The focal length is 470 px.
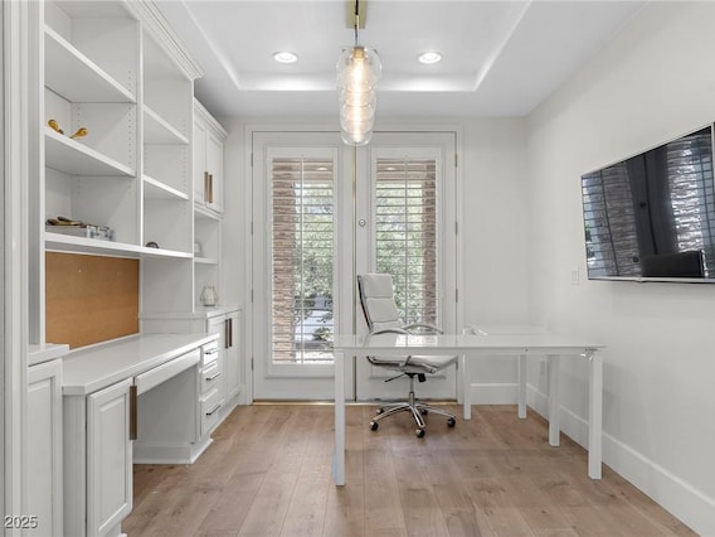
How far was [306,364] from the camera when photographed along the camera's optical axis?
4.36 metres

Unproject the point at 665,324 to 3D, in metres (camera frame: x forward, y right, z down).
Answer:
(2.38, 1.60, 0.29)

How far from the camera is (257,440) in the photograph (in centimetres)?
340

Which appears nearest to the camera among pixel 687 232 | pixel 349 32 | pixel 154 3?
pixel 687 232

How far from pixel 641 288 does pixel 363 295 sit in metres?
1.89

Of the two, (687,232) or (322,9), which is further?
(322,9)

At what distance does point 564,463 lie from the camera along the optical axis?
115 inches

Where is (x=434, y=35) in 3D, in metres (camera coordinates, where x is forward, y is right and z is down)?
(3.18, 0.53, -1.59)

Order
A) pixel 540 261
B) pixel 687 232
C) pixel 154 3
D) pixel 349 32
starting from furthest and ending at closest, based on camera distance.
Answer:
pixel 540 261, pixel 349 32, pixel 154 3, pixel 687 232

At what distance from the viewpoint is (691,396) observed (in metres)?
2.20

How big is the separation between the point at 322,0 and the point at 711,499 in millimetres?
3245

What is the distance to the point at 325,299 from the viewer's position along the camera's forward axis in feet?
14.3

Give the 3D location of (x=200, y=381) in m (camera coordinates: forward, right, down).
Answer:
(3.06, -1.02, 0.73)

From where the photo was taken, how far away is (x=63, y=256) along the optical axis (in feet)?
8.25

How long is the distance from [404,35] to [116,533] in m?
3.28

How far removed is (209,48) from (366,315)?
2174 millimetres

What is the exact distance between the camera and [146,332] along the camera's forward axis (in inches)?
129

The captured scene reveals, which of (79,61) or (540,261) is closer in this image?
(79,61)

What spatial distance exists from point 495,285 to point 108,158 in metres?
3.31

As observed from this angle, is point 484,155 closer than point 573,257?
No

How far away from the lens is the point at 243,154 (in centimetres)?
439

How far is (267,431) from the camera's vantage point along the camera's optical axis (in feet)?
11.8

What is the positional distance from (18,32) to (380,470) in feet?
8.83
